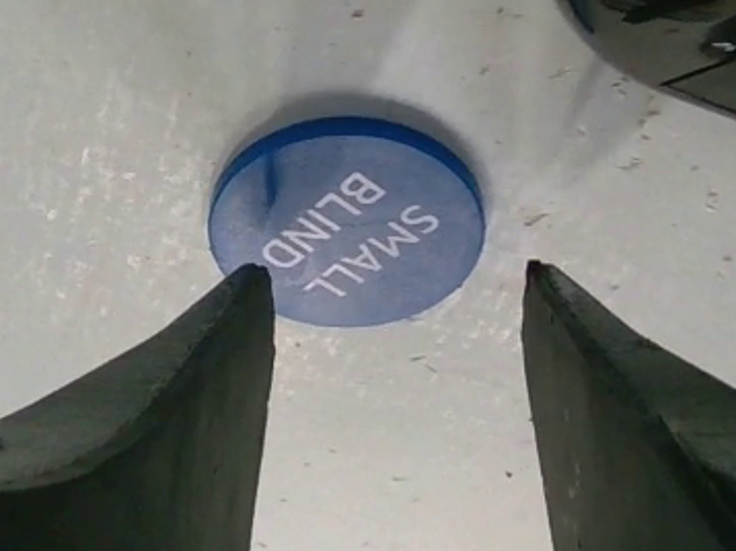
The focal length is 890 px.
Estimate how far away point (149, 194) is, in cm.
15.3
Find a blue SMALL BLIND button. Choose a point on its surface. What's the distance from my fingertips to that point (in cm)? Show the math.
Where the fingertips would meet: at (396, 280), depth ~ 14.9 cm
Blue SMALL BLIND button: at (346, 204), depth ~ 15.1 cm
Forward = object depth - fingertip depth = 15.1 - 14.9 = 0.2 cm
Right of the fingertips ~ -0.9 cm
Down from the fingertips ~ -1.3 cm
Distance = sqrt(forward**2 + right**2 + down**2) = sqrt(0.2**2 + (-0.9)**2 + (-1.3)**2) = 1.6 cm
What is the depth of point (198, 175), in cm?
15.1
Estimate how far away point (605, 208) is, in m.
0.159
